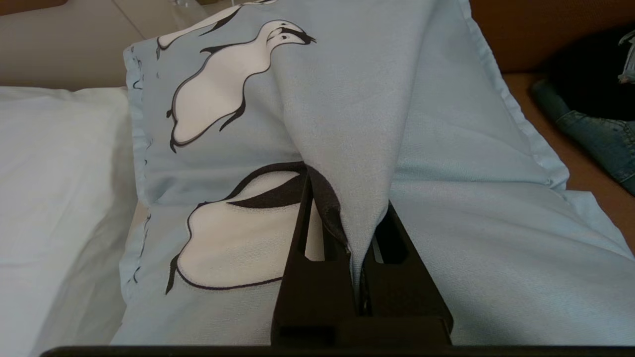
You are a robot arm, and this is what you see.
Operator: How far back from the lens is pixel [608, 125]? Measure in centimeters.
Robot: 52.2 centimeters
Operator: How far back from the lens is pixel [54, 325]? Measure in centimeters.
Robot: 52.5 centimeters
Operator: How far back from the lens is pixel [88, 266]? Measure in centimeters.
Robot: 57.5 centimeters
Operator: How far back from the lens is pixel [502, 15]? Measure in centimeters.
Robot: 53.3 centimeters
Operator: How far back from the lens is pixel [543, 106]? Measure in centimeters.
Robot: 60.3 centimeters
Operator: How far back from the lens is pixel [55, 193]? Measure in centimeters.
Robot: 60.4 centimeters
